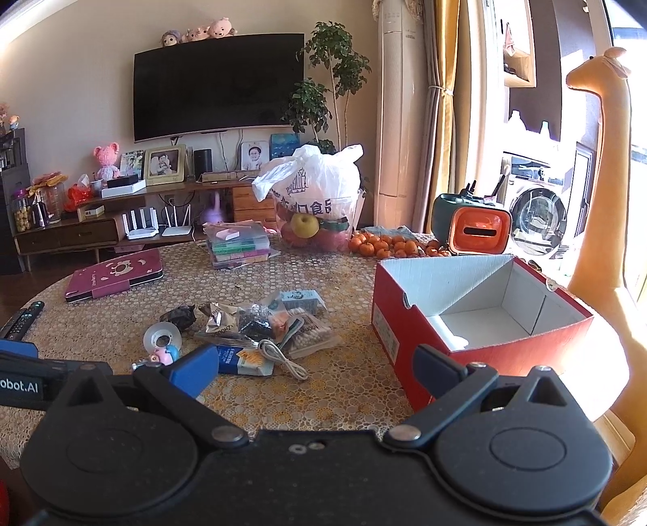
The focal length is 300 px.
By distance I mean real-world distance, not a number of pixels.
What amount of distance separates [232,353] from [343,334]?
167 mm

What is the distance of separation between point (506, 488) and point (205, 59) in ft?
7.259

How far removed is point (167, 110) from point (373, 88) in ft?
4.542

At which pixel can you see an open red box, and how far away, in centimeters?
(477,319), 47.3 centimeters

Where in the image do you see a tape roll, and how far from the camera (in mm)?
(159, 332), 402 mm

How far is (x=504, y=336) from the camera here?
0.426m

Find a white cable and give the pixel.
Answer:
(280, 357)

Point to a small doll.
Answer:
[163,356]

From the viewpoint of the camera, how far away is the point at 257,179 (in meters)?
0.584

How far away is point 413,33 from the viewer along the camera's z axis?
50.54 inches

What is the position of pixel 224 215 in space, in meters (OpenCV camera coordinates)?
(-0.594, -0.389, 1.834)

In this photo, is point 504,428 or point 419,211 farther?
point 419,211

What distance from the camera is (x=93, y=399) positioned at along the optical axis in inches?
2.63

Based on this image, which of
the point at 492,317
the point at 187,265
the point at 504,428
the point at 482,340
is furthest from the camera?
the point at 187,265

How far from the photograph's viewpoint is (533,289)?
1.351 feet

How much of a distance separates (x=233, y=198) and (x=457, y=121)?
55.29 inches

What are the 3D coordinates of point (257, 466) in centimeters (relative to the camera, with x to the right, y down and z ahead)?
(-1.1, 3.5, 4.7)

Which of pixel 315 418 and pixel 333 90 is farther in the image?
pixel 333 90

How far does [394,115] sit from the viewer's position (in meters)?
1.571

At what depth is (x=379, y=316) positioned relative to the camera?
0.425m

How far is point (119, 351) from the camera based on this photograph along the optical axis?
0.384 meters
